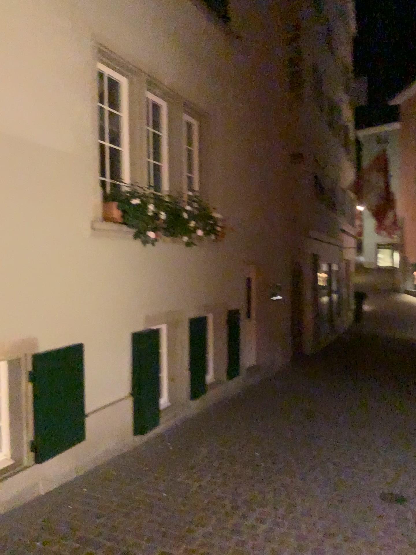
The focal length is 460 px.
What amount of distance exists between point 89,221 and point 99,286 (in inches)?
23.2

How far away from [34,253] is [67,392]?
3.71 feet

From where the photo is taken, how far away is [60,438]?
364cm

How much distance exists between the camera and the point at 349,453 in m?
4.45

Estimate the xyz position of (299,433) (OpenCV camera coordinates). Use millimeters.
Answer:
(982, 1732, 4941)

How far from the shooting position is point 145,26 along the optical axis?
196 inches

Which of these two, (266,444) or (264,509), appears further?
(266,444)

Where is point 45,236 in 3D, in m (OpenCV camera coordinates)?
(-1.25, -0.27, 3.57)

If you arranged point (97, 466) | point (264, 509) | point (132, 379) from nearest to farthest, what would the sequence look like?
point (264, 509) → point (97, 466) → point (132, 379)

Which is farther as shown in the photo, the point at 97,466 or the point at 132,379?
the point at 132,379

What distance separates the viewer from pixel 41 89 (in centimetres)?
350

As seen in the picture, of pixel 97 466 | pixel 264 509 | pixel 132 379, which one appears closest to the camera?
pixel 264 509

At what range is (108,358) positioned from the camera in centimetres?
427

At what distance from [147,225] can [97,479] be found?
2.26m

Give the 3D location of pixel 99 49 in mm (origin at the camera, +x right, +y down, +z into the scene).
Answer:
(-963, -1985, 4145)

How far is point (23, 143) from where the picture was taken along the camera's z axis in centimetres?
336

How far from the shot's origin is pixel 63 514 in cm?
323

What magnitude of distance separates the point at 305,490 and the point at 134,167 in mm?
3461

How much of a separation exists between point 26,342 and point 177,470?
1716 mm

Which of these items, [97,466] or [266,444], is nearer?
[97,466]

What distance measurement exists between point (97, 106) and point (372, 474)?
4.04 meters

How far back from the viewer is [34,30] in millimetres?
3434

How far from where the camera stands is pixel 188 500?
136 inches
